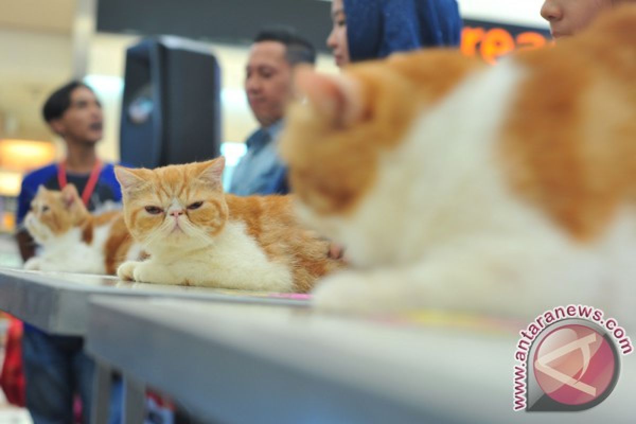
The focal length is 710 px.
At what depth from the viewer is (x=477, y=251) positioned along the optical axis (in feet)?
1.42

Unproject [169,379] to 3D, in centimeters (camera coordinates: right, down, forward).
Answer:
(-8, 10, 41)

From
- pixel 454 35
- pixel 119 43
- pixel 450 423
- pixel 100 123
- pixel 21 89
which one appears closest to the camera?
pixel 450 423

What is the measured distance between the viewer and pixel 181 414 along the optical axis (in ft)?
5.05

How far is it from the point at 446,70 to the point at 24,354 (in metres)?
2.03

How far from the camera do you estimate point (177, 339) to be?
39 cm

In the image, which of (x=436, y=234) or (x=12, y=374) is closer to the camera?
(x=436, y=234)

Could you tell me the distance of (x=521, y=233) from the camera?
0.43 metres

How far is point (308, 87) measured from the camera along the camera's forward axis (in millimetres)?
469

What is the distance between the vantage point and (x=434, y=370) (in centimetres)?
26

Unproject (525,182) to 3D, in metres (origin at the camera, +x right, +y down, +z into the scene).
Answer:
(0.13, -0.02, 0.43)

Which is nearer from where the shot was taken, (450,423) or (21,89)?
(450,423)

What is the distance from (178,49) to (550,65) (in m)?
0.95

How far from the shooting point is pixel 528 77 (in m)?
0.47

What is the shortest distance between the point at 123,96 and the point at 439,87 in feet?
3.32

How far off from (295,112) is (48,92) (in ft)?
22.5

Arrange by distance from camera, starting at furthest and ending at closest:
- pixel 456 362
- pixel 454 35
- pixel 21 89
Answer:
pixel 21 89, pixel 454 35, pixel 456 362

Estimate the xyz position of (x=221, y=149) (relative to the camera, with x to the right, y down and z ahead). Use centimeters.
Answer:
(-19, -12, 137)

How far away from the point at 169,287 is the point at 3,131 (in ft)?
26.8

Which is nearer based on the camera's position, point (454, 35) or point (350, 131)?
point (350, 131)

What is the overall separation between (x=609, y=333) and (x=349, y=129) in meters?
0.21

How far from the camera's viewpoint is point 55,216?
1573 mm

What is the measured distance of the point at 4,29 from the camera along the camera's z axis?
577 centimetres
